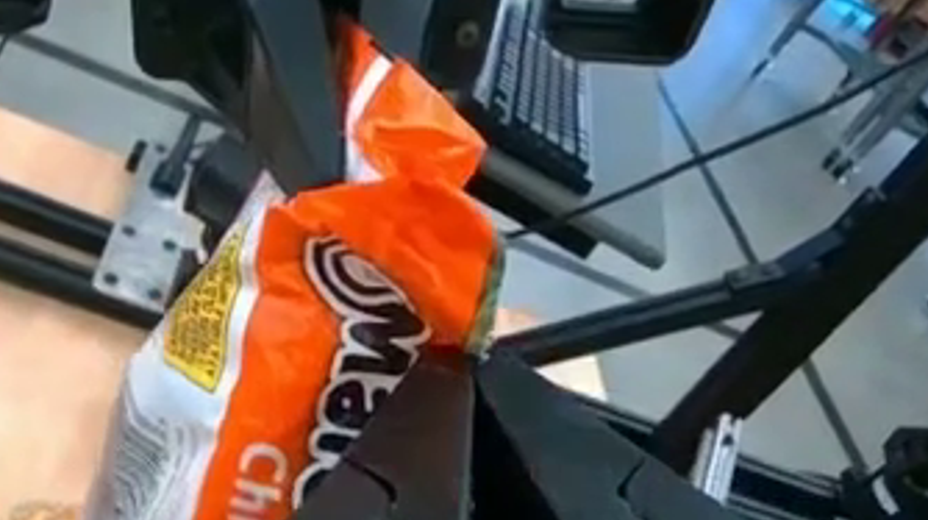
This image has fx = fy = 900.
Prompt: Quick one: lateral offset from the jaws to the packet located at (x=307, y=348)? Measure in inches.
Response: 0.7 in to the left

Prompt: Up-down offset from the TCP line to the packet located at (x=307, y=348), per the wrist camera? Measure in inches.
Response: 0.1 in up

